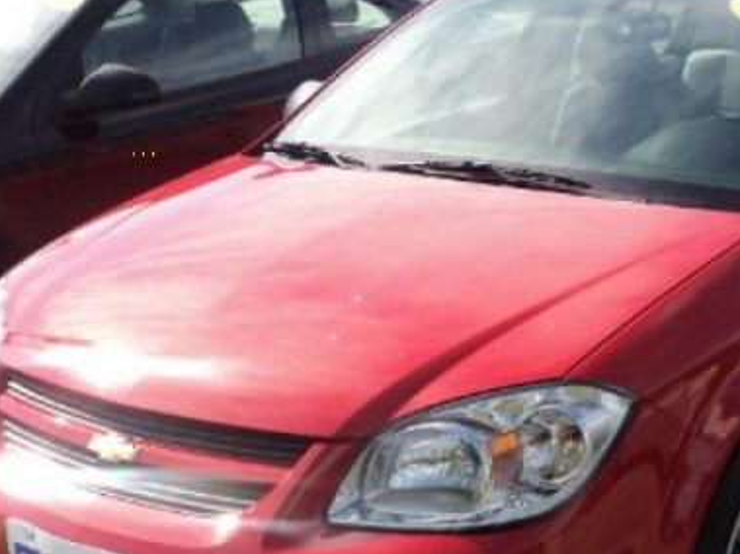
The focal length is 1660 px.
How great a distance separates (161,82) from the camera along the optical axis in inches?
245

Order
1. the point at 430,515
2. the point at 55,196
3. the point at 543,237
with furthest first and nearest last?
the point at 55,196
the point at 543,237
the point at 430,515

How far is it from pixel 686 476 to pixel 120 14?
3566 millimetres

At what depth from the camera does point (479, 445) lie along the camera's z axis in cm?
305

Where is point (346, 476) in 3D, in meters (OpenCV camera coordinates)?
(-0.04, 0.37, 3.04)

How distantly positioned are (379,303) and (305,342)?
0.68 feet

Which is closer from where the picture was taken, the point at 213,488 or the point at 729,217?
the point at 213,488

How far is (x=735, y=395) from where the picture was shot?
3318 millimetres

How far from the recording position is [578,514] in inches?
118

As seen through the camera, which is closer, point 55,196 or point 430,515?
point 430,515

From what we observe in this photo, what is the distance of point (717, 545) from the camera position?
10.8ft

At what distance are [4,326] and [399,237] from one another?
2.87 feet

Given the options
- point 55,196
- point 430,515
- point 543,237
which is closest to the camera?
point 430,515

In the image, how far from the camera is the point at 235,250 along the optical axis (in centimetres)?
376

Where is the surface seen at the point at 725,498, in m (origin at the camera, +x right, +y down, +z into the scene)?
(0.72, 0.45, 3.30)

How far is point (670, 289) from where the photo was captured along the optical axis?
3.36 meters

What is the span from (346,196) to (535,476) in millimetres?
1212

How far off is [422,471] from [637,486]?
0.41 meters

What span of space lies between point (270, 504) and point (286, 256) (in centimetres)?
78

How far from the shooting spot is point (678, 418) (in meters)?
3.18

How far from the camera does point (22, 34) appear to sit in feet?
19.6

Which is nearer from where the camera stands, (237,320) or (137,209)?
(237,320)

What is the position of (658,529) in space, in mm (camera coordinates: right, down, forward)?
(551, 483, 3133)
